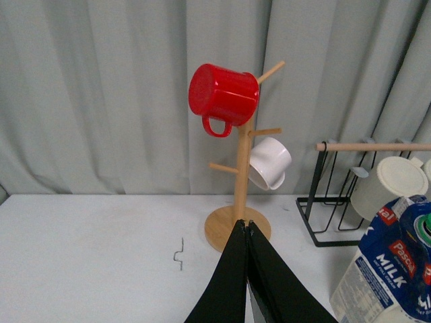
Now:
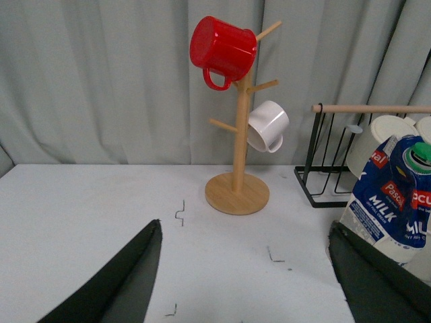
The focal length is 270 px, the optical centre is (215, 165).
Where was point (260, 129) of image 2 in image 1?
[262, 169]
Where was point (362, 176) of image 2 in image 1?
[369, 231]
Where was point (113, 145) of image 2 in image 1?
[110, 176]
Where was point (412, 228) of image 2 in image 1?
[425, 303]
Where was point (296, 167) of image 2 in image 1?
[298, 199]
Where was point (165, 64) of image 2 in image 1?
[163, 99]
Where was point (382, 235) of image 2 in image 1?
[392, 303]
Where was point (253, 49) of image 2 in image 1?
[255, 94]
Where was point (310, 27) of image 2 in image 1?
[314, 64]
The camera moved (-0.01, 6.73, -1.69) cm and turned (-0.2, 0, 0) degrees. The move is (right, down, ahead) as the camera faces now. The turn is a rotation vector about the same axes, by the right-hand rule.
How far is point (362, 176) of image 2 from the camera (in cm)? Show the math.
Match in image 1: (369, 231)
Lens distortion: small
Corrected for the turn = (369, 231) rotated by (0.2, 0, 0) degrees = (369, 230)
Parallax in y = 230 − 176 = 54 px
Pixels from centre = 230 − 165 = 65 px
Depth = (focal length × move down − pixels from centre × move ahead) ÷ parallax = (270 × 6.73 − 65 × (-1.69)) ÷ 54 = (1817.1 − (-109.85)) ÷ 54 = 1926.95 ÷ 54 = 35.7 cm
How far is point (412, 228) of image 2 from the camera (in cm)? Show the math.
Match in image 1: (425, 303)
Lens distortion: small
Corrected for the turn = (425, 303) rotated by (0.2, 0, 0) degrees = (425, 302)
Parallax in y = 302 − 228 = 74 px
Pixels from centre = 302 − 165 = 137 px
Depth = (focal length × move down − pixels from centre × move ahead) ÷ parallax = (270 × 6.73 − 137 × (-1.69)) ÷ 74 = (1817.1 − (-231.53)) ÷ 74 = 2048.63 ÷ 74 = 27.7 cm
